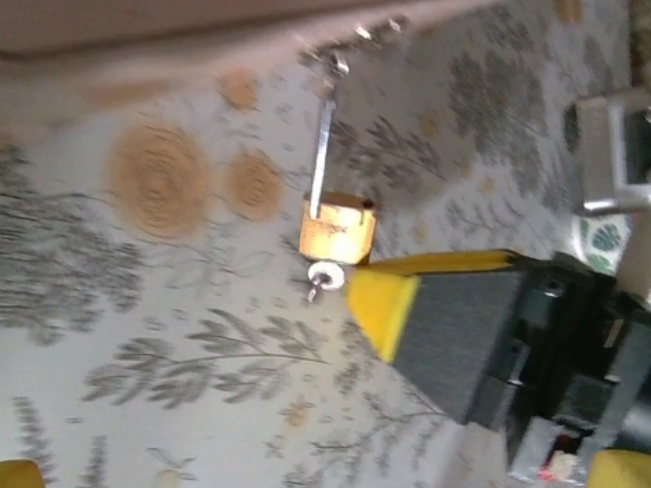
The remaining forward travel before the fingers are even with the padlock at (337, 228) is 12.7 cm.
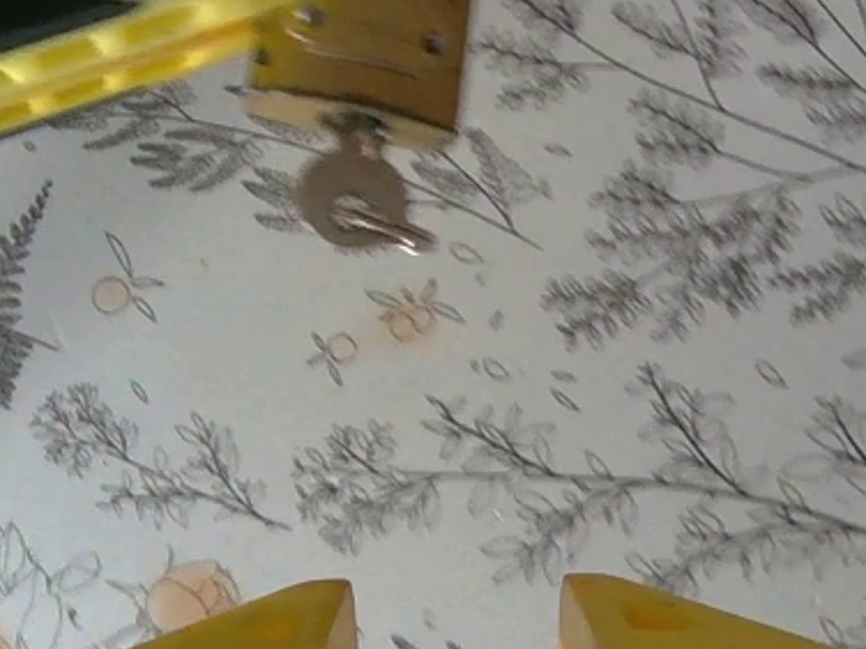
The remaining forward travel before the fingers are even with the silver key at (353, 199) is 4.7 cm.
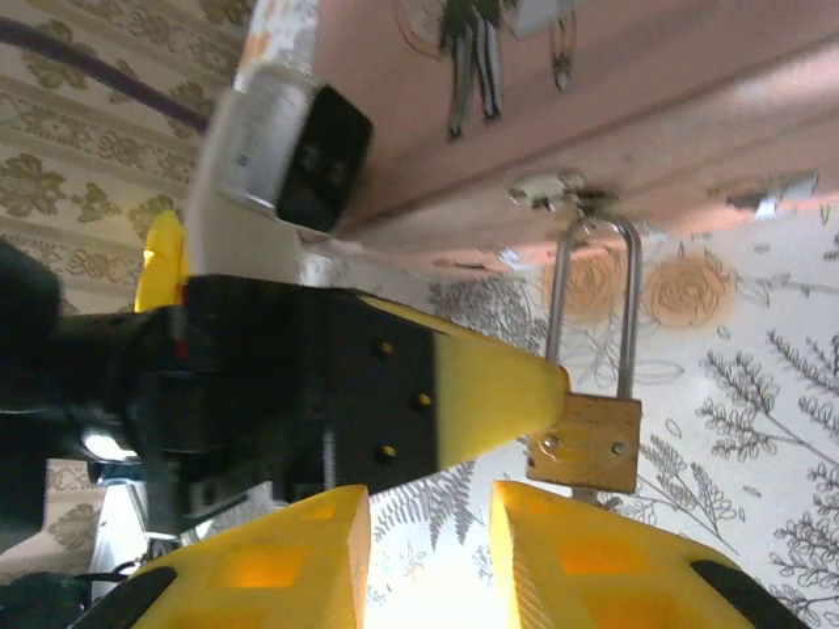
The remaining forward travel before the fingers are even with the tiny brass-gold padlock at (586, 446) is 4.1 cm.
